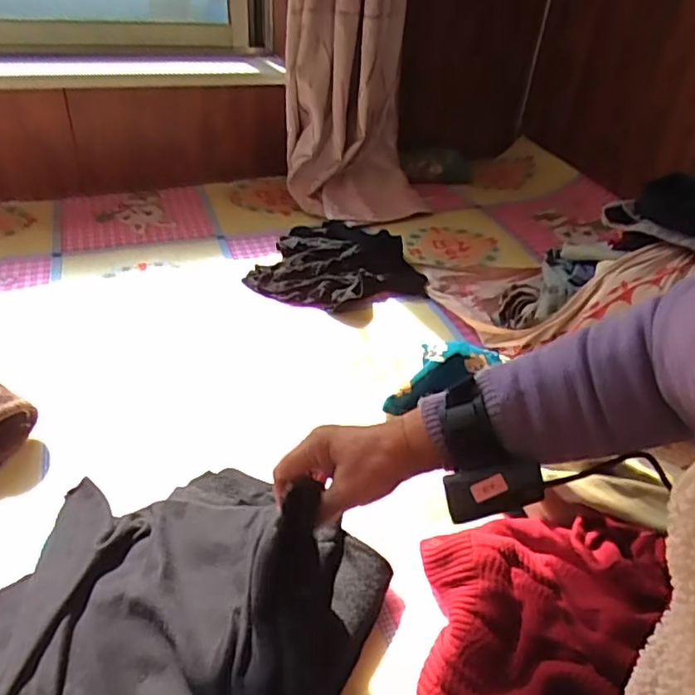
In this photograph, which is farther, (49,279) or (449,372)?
(49,279)

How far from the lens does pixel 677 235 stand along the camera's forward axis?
80.8 centimetres

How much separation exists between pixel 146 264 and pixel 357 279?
40.0 cm

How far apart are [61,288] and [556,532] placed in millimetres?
901

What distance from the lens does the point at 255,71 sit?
1.29 metres

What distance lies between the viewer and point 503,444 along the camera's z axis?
0.42 m

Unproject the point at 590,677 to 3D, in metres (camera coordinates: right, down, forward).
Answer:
(0.201, 0.274, 0.488)

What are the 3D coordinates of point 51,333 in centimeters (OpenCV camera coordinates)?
(-53.5, -2.5, 106.6)

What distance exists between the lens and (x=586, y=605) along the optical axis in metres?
0.51

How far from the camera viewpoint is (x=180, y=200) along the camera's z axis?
1280 millimetres

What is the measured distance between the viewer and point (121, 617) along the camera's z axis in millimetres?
521

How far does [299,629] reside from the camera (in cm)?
40.7

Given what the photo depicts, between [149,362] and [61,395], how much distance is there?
6.59 inches

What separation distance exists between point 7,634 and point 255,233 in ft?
2.89

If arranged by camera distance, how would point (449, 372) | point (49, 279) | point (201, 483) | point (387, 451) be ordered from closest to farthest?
point (387, 451), point (201, 483), point (449, 372), point (49, 279)

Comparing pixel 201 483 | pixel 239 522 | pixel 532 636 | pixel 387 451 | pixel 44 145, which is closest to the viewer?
pixel 387 451

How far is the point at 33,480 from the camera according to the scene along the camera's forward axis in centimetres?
72.1

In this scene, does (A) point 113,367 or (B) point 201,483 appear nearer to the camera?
(B) point 201,483

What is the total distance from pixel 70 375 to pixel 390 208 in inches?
29.73

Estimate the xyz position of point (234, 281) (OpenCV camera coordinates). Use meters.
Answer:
(-0.214, -0.124, 1.112)

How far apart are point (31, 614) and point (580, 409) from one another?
1.686 ft

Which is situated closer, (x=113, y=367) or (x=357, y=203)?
(x=113, y=367)

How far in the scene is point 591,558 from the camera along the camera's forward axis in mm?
575
